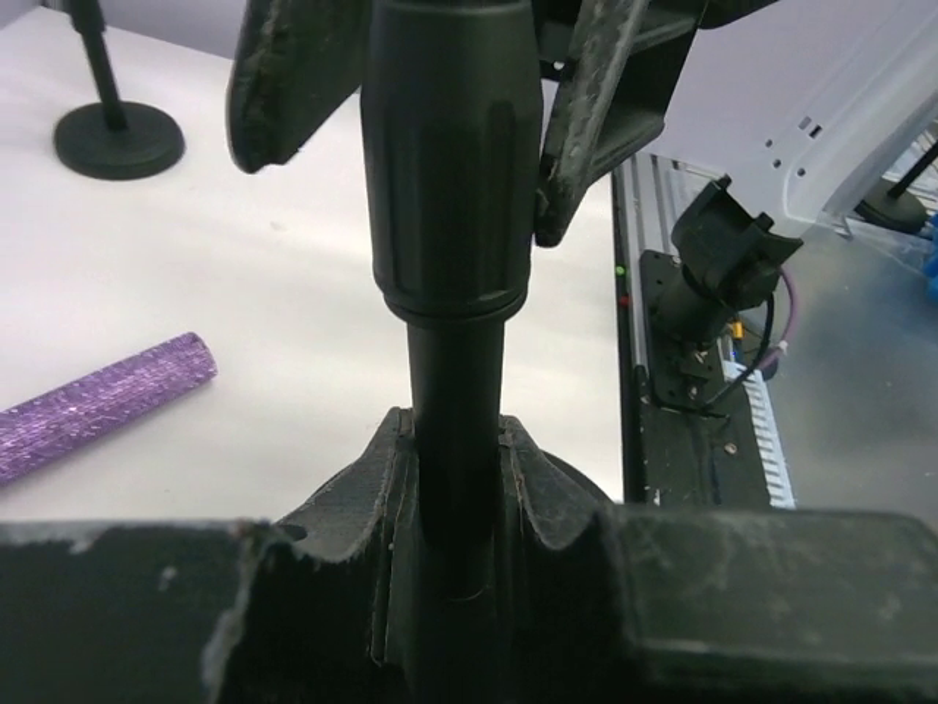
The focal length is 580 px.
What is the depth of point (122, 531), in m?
0.03
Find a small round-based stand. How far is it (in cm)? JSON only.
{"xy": [109, 140], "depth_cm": 52.6}
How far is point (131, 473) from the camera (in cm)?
36.2
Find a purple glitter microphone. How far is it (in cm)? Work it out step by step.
Location: (69, 417)
Opposite edges: (84, 378), (111, 430)
Span in pixels = sqrt((111 - 84)^2 + (430 - 378)^2) = 59 px
True span ≈ 3.7 cm
Depth = focal length * true span / span in pixels = 580 * 3.7 / 59 = 36.4 cm
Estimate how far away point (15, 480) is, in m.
0.34
